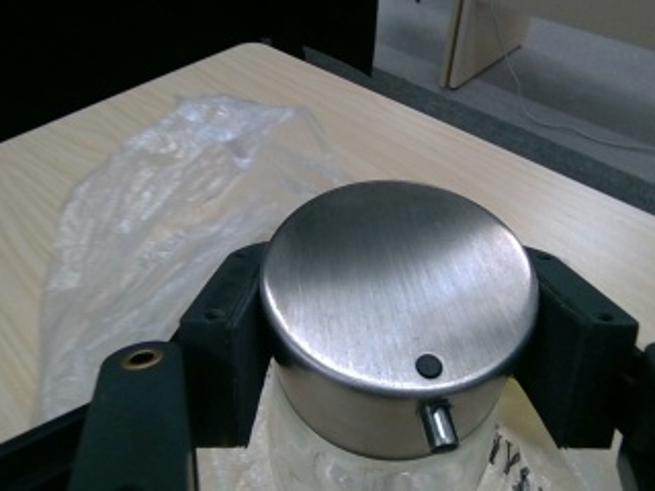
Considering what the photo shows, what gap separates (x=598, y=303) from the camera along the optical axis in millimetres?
70

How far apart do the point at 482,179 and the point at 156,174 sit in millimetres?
265

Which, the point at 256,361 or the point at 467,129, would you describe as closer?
the point at 256,361

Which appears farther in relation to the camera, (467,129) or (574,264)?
(467,129)

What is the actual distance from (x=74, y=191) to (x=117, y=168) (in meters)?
0.020

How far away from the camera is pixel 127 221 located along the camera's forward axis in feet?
0.650

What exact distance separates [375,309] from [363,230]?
0.017 metres

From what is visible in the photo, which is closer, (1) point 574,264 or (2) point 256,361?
(2) point 256,361

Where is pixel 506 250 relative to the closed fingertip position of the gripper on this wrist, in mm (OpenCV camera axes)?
(17, -6, -35)

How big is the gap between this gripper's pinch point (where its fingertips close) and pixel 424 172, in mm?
279

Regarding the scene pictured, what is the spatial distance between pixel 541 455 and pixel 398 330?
0.656ft

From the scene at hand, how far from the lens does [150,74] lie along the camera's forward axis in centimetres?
113.0

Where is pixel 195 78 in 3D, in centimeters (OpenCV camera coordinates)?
(-14.3, -18.2, 48.9)

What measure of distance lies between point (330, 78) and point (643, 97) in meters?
1.804

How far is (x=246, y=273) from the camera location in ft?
0.269

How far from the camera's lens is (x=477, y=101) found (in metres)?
1.711

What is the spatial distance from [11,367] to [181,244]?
0.122 metres

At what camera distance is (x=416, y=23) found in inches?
86.47

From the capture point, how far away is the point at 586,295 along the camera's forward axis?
7.2cm

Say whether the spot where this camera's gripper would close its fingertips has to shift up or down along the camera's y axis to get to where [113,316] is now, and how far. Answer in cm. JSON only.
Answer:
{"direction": "down", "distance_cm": 2.9}

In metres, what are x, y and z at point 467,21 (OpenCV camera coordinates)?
(0.503, -0.802, 1.562)

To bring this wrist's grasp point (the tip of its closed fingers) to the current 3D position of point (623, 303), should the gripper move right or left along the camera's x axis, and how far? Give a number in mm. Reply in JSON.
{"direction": "right", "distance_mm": 178}

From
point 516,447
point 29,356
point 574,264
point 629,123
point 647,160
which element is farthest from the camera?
point 629,123

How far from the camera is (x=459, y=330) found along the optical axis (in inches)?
2.56

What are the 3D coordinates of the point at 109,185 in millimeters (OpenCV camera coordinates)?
(-94, -26, 196)

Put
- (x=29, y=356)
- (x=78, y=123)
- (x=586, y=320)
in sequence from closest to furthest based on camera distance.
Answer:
(x=586, y=320)
(x=29, y=356)
(x=78, y=123)

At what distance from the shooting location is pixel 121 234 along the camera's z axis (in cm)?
19.7
